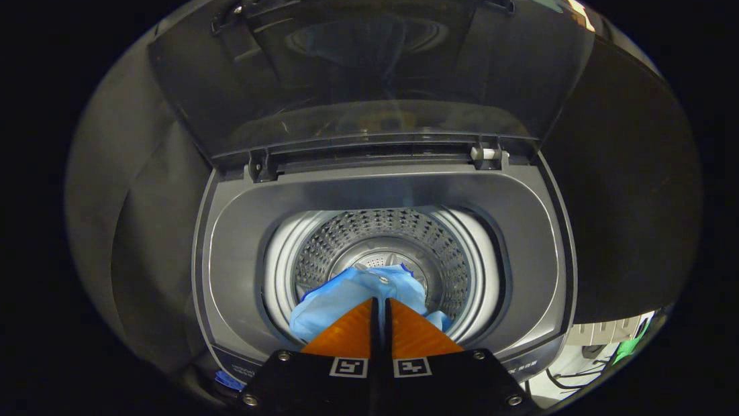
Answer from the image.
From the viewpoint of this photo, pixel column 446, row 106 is 182 millimetres away.
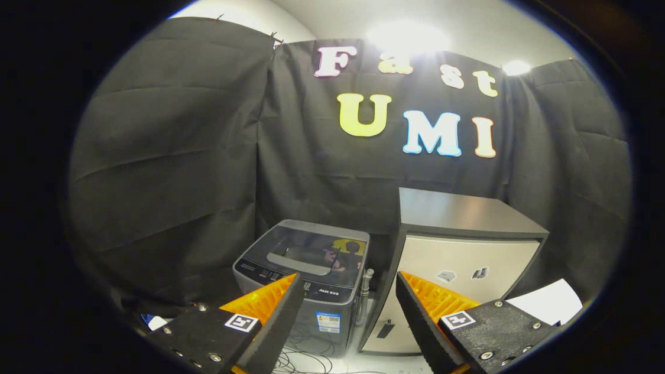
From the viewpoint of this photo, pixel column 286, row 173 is 1102 millimetres away.
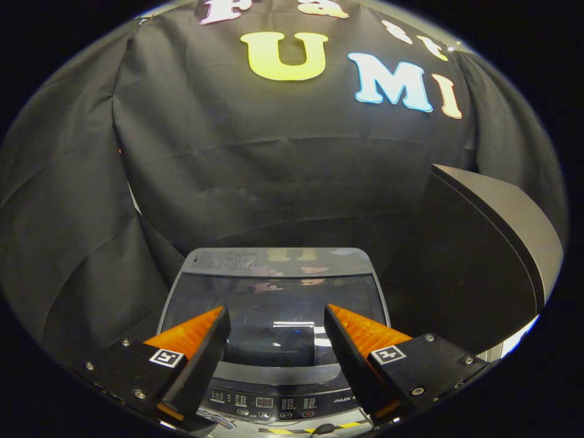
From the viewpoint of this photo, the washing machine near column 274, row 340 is 232 millimetres away.
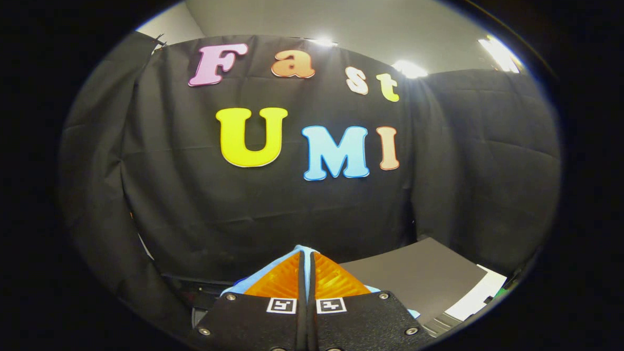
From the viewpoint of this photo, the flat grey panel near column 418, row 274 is 308 millimetres away.
